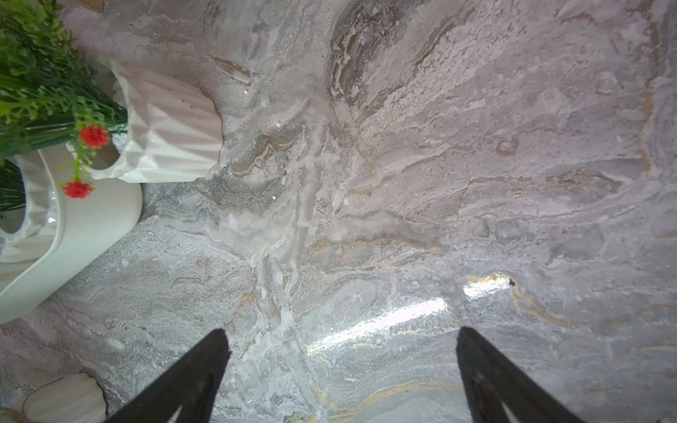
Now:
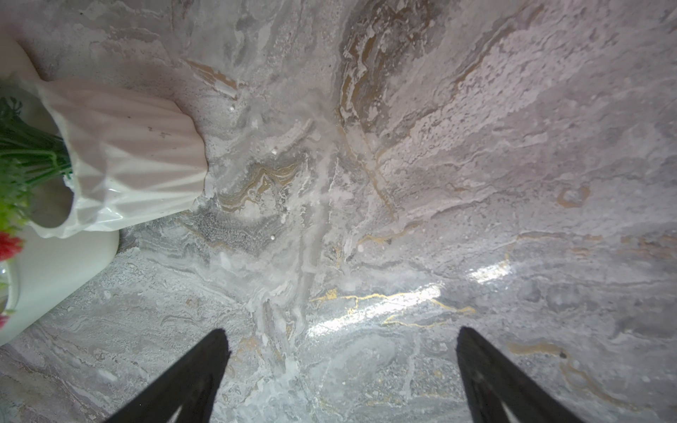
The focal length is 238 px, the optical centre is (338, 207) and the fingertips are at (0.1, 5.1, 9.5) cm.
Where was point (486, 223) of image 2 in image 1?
[444, 173]
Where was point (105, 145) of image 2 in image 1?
[150, 106]
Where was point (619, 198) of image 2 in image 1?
[541, 146]
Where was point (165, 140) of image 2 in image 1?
[193, 111]
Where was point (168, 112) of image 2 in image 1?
[196, 93]
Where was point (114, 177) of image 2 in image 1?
[155, 130]
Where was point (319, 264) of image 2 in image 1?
[312, 218]
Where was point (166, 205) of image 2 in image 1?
[189, 166]
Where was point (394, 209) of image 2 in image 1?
[372, 166]
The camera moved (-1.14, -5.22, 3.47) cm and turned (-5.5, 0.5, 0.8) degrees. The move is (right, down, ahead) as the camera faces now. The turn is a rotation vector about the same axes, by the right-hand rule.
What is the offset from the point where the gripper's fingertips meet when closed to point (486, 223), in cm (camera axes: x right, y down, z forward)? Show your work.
In image 1: (444, 173)
Lens distortion: small
With the camera's turn undone = (444, 173) rotated by (5.5, -0.5, -0.8) degrees = (443, 148)
Parallax in y = 148 − 223 = -75 px
Pixels from centre = 148 − 207 = -59 px
Depth = (focal length × move down − pixels from centre × move ahead) / parallax = (238 × (-5.22) − (-59) × 3.47) / (-75) = (-1242.36 − (-204.73)) / (-75) = -1037.63 / (-75) = 13.8 cm
Right of the camera = (x − centre x) × depth / focal length = (486 − 338) × 13.8 / 238 = 8.6 cm
Down from the camera = (y − centre y) × depth / focal length = (223 − 207) × 13.8 / 238 = 0.9 cm
From the fingertips = (right, down, depth) − fingertips = (8.6, 0.9, 13.8) − (0.1, 5.1, 9.5) = (8.5, -4.2, 4.3) cm
Would closing now pinch that exact spot? no
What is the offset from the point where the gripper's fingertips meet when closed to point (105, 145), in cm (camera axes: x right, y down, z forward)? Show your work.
In image 1: (150, 106)
Lens distortion: small
With the camera's turn undone = (150, 106) rotated by (5.5, -0.5, -0.8) degrees = (136, 80)
Parallax in y = 80 − 145 = -65 px
Pixels from centre = 80 − 207 = -127 px
Depth = (focal length × move down − pixels from centre × move ahead) / parallax = (238 × (-5.22) − (-127) × 3.47) / (-65) = (-1242.36 − (-440.69)) / (-65) = -801.67 / (-65) = 12.3 cm
Right of the camera ≈ -12.1 cm
Down from the camera ≈ -3.0 cm
From the fingertips = (right, down, depth) − fingertips = (-12.1, -3.0, 12.3) − (0.1, 5.1, 9.5) = (-12.2, -8.1, 2.8) cm
Would closing now pinch that exact spot? no
